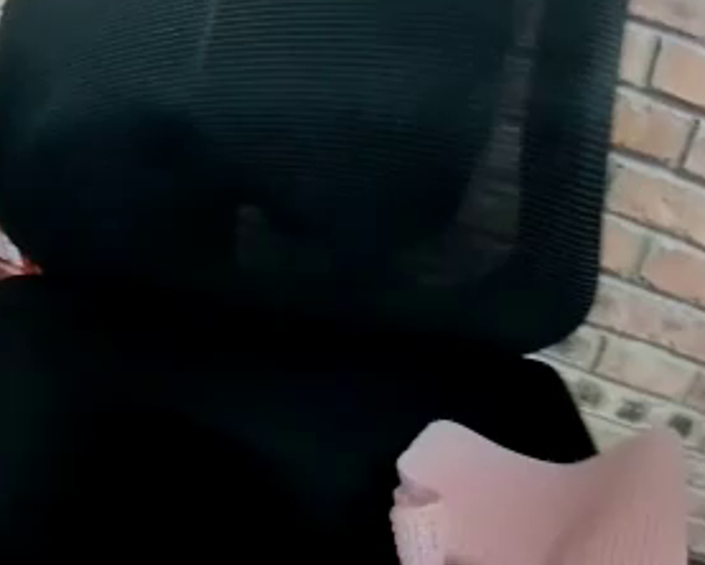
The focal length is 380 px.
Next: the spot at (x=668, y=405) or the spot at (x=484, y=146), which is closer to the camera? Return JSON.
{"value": "spot at (x=484, y=146)"}
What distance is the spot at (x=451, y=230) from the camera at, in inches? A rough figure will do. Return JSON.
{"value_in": 9}
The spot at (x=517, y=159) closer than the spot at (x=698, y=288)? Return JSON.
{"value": true}
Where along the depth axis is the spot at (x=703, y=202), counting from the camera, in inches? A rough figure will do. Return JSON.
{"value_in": 12}
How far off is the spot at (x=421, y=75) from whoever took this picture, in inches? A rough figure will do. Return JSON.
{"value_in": 9}
